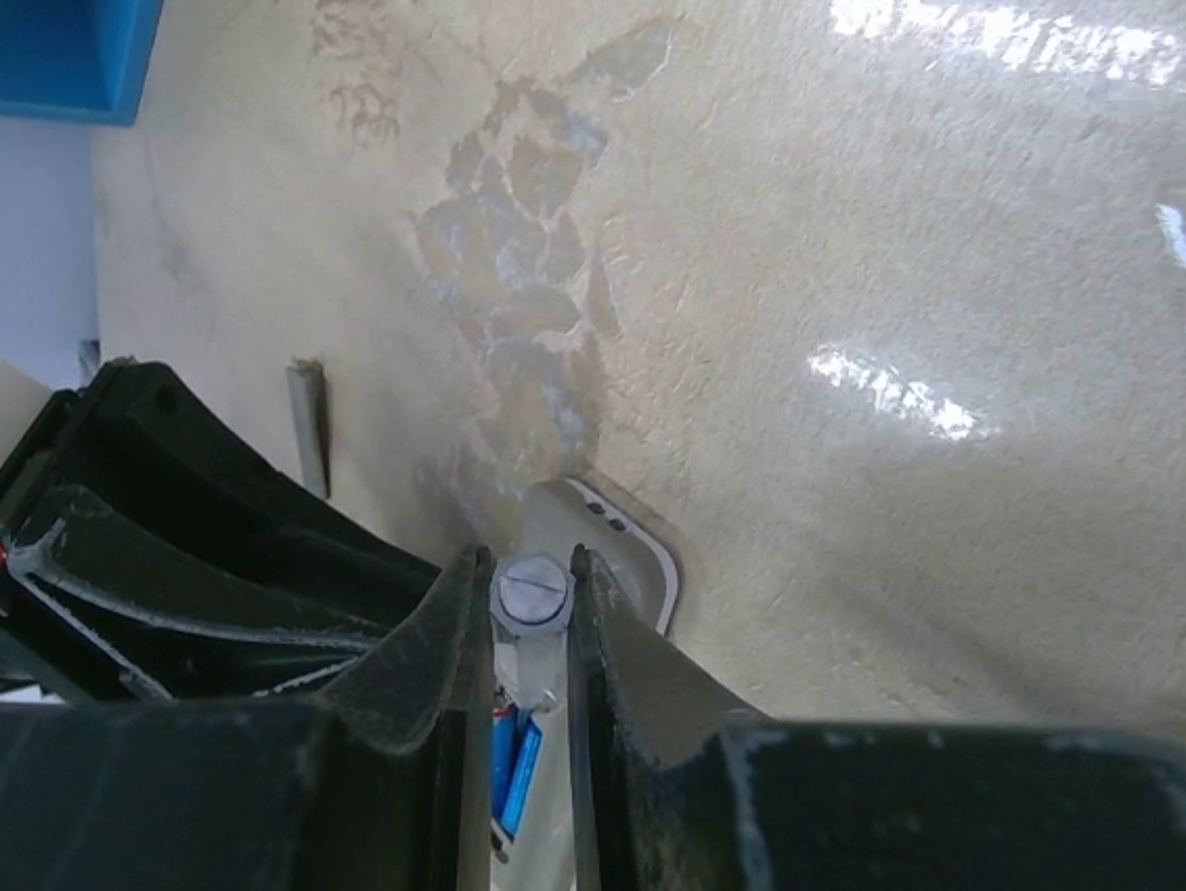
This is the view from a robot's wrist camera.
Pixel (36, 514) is 120 millimetres above the tabletop.
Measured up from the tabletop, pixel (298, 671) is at 65 millimetres.
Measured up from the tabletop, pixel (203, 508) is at 80 millimetres.
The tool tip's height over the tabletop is 54 millimetres.
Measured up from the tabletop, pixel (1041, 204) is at 0 millimetres.
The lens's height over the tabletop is 140 millimetres.
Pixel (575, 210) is 0 millimetres above the tabletop.
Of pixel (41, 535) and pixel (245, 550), pixel (41, 535) is higher.
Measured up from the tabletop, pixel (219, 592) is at 85 millimetres.
